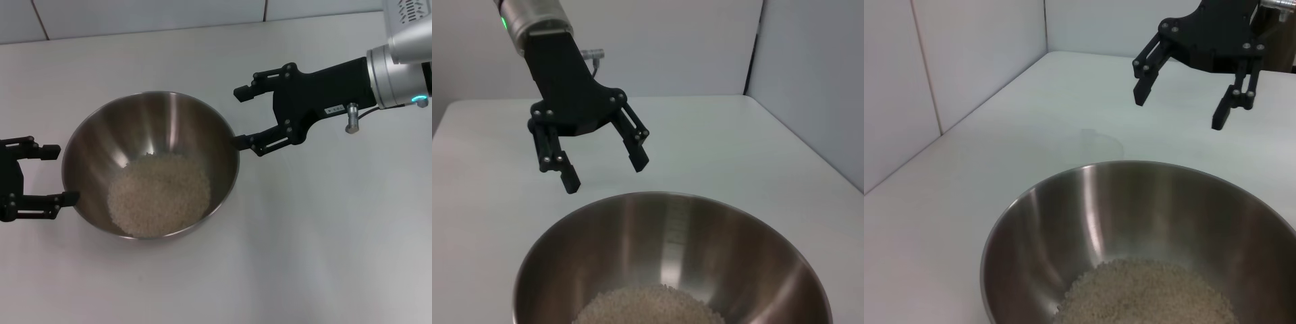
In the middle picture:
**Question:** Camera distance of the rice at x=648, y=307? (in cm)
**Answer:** 36.2 cm

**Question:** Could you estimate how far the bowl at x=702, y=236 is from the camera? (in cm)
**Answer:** 38.8 cm

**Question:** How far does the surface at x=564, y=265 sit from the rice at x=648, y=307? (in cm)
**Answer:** 8.5 cm

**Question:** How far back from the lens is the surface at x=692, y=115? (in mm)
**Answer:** 779 mm

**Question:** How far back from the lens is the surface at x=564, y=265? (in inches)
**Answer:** 13.3 in

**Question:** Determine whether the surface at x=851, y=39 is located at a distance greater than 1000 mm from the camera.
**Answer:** No

